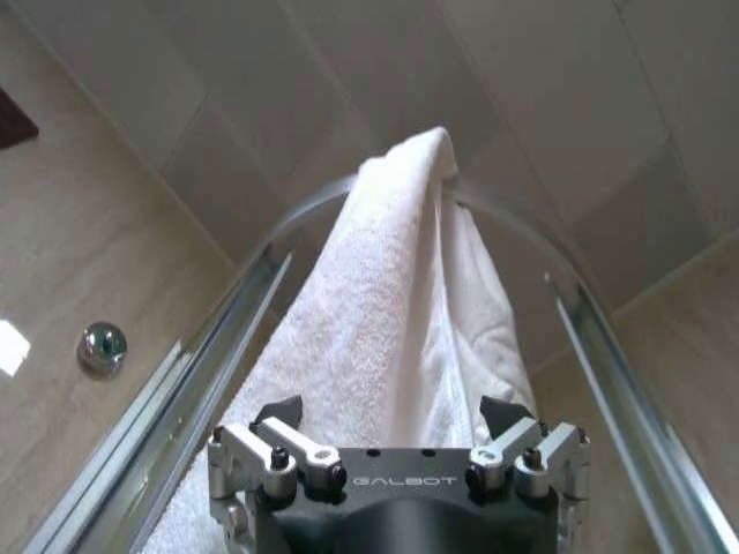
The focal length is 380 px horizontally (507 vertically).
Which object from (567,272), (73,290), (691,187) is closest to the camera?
(567,272)

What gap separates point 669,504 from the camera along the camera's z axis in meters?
0.427

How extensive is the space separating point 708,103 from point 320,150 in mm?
1002

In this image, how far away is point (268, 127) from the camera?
1.097 metres

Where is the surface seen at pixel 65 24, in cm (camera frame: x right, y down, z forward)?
(-86.2, -53.9, 106.0)

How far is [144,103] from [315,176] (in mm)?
529

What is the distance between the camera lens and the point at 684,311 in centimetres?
102.7

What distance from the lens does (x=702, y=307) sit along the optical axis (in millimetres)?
996

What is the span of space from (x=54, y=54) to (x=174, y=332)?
709 mm

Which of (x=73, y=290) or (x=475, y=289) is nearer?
(x=475, y=289)

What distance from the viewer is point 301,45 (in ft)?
3.288

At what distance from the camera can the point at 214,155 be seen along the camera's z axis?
3.778 ft

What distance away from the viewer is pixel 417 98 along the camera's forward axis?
3.331 ft

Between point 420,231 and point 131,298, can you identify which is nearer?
point 420,231

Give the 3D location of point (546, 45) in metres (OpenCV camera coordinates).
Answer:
(0.431, -0.438, 0.931)

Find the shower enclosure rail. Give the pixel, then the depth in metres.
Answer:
[612,358], 0.613 metres

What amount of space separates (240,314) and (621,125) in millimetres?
998

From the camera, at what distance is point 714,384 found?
0.874 metres
